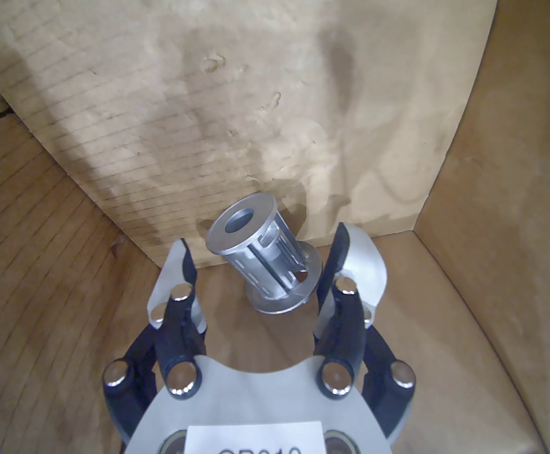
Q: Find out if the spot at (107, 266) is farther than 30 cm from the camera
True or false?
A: False.
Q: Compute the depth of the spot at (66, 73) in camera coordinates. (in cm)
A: The spot at (66, 73) is at a depth of 8.4 cm.
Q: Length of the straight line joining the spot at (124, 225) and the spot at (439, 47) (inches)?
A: The real-world distance between the spot at (124, 225) and the spot at (439, 47) is approximately 8.4 in.
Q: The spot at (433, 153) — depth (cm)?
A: In this image, the depth of the spot at (433, 153) is roughly 12.4 cm.
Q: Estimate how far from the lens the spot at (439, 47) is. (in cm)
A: The depth of the spot at (439, 47) is 8.6 cm.
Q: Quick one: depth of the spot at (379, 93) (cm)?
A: Along the camera's viewing axis, the spot at (379, 93) is 10.1 cm out.
